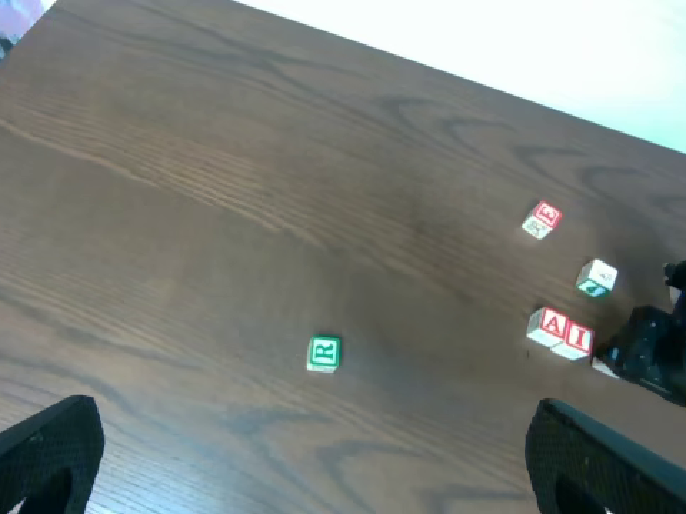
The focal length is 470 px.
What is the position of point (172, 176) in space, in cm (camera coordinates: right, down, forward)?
(-21.3, -10.1, 56.5)

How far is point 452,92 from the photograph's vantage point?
69.1 centimetres

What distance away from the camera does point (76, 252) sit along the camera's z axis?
1.664 feet

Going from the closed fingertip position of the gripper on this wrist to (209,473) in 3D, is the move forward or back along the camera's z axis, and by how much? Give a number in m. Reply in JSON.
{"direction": "forward", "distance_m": 0.343}

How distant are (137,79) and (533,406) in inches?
25.37

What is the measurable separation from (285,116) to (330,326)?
298 millimetres

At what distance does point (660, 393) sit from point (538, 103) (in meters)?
0.44

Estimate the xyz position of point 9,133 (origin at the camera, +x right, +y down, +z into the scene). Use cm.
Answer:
(-42.3, -15.7, 55.6)

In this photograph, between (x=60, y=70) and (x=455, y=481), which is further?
(x=60, y=70)

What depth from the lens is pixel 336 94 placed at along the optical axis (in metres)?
0.66

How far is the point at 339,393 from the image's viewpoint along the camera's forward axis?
48.9 centimetres

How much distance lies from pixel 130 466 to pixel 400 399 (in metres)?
0.28

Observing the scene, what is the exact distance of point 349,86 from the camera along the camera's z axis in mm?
668

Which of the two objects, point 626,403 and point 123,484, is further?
point 626,403

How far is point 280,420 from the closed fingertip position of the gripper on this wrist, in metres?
0.40

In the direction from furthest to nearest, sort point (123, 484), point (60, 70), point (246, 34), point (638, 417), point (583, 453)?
point (246, 34) > point (60, 70) > point (638, 417) > point (123, 484) > point (583, 453)

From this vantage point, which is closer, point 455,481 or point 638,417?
point 455,481

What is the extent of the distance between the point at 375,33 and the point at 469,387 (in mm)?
516

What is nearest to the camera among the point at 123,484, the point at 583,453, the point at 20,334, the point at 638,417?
the point at 583,453

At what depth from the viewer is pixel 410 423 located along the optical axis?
0.49m

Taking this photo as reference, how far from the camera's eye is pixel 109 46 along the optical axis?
63.6 centimetres

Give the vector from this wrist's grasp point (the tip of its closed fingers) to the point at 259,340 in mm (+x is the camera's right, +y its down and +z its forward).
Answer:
(-84, 57, 404)

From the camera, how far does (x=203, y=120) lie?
23.88 inches

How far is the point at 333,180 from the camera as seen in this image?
59.8cm

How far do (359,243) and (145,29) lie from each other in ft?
1.49

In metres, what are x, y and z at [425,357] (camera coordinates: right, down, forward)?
(0.090, 0.111, 0.520)

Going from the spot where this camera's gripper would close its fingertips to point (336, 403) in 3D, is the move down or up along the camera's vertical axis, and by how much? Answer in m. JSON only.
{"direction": "down", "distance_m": 0.119}
